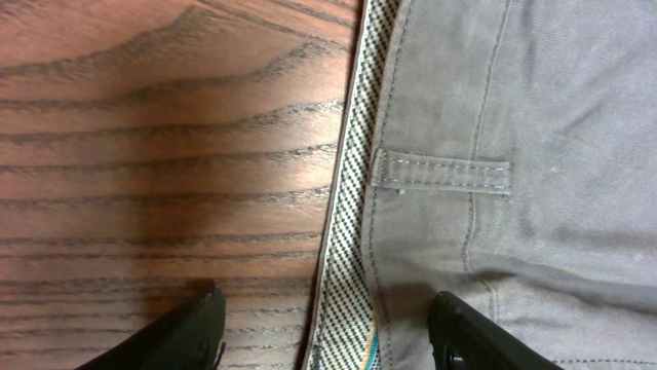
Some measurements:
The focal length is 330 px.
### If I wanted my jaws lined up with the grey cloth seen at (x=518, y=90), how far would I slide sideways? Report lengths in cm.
6.6 right

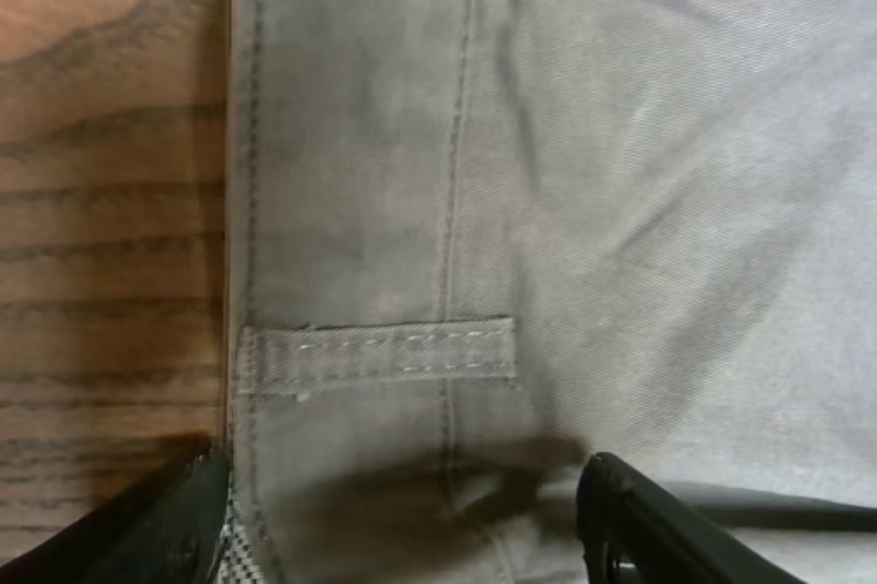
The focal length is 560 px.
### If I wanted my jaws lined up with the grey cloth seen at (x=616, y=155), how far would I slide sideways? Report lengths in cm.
4.1 right

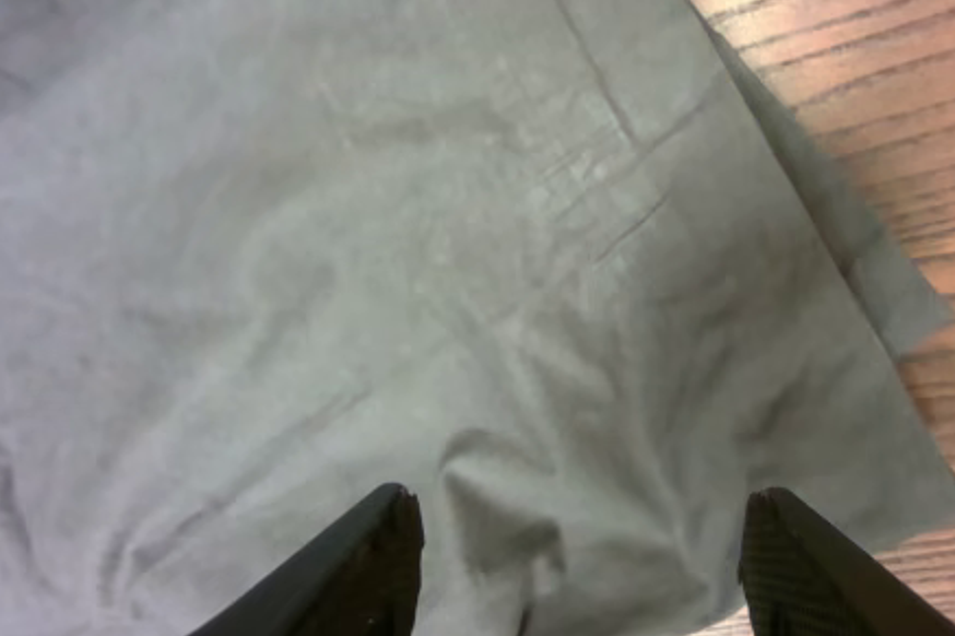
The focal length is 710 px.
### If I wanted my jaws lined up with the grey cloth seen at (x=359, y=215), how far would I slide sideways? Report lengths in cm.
7.3 left

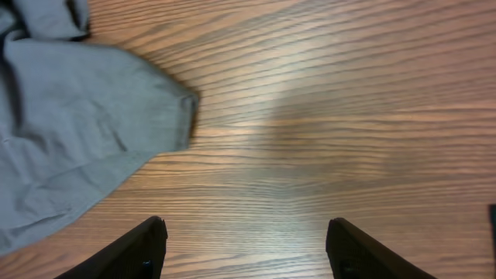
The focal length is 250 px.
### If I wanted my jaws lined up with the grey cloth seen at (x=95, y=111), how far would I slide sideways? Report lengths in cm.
18.9 left

